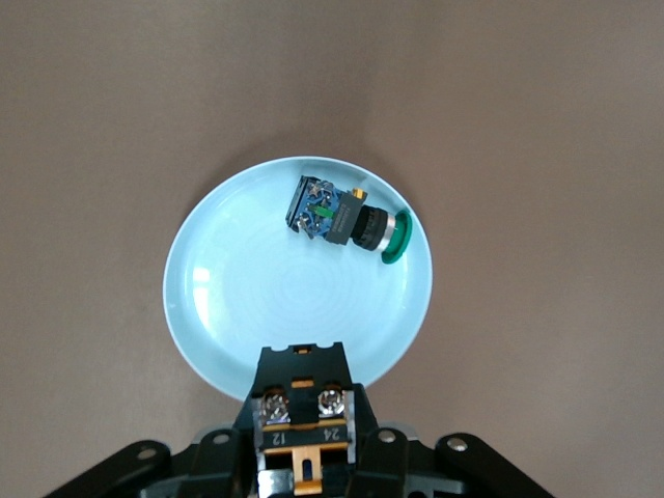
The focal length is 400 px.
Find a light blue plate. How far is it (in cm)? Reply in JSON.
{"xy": [250, 285], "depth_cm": 28.1}
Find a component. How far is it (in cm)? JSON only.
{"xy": [330, 213], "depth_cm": 25.0}
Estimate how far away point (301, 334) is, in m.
0.300
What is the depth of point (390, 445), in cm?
11.2
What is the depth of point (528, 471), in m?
0.406
